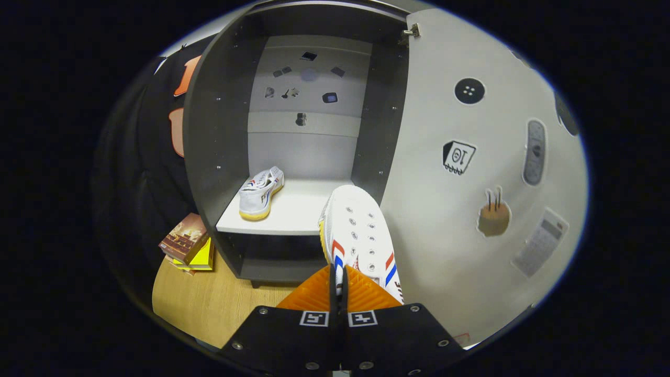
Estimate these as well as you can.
Estimate the true distance between the door at (471, 172) and pixel (278, 294). 592 mm
How far is pixel (299, 231) to the cabinet at (209, 146)? 264 mm
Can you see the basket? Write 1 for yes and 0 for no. 0
Is pixel (352, 274) nearer the camera than pixel (368, 147), or is it the reverse? pixel (352, 274)
